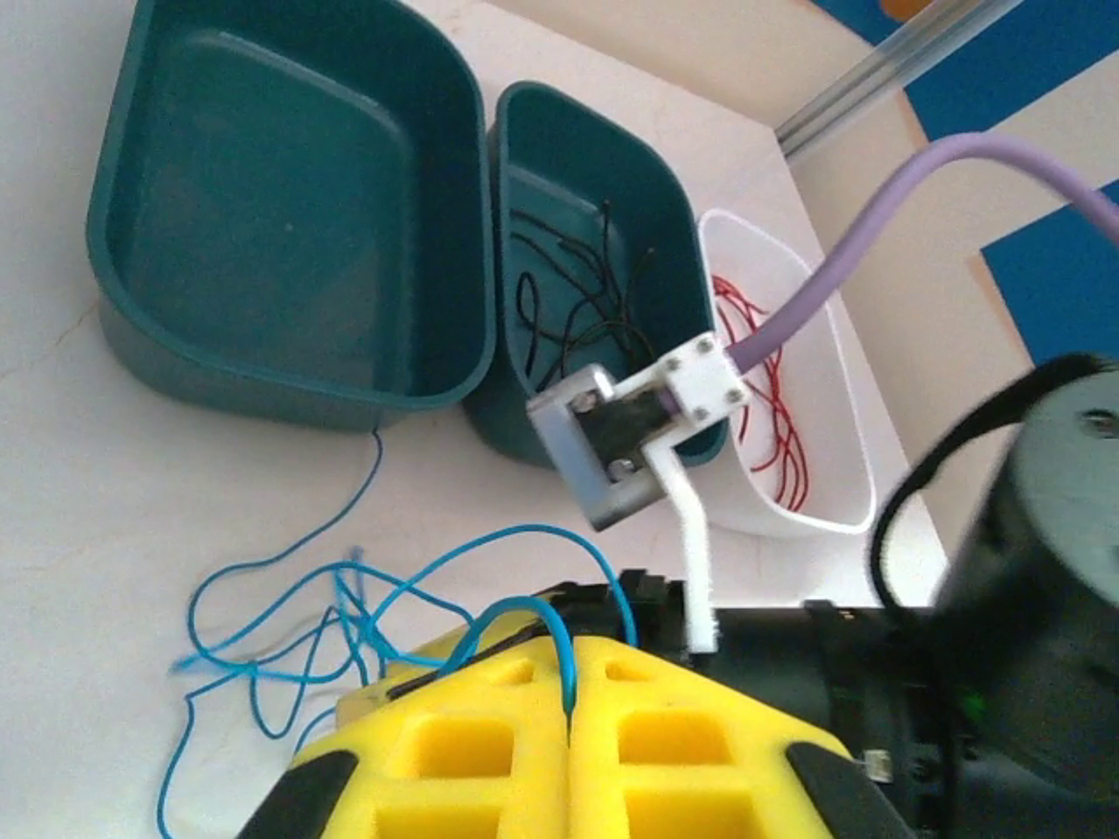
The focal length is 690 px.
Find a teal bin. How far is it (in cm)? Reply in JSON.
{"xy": [289, 226], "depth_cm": 35.2}
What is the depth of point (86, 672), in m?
0.238
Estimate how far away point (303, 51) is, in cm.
38.2
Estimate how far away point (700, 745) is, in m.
0.071
